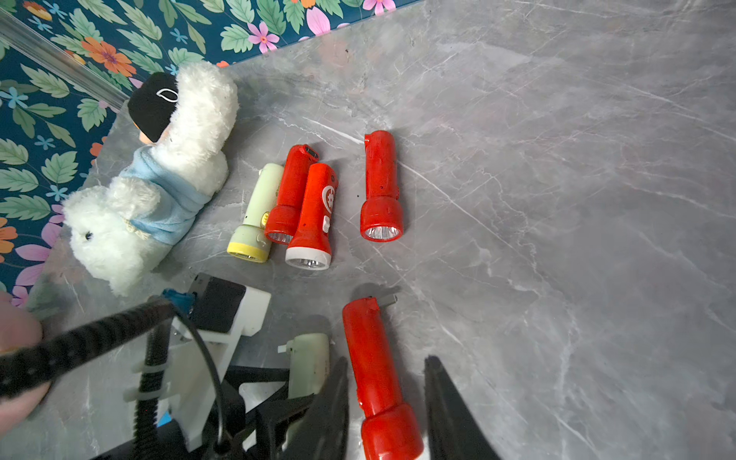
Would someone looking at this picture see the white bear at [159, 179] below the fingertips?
No.
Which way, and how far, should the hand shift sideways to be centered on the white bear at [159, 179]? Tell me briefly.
My estimate is 11.0 inches left.
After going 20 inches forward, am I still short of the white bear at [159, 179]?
no
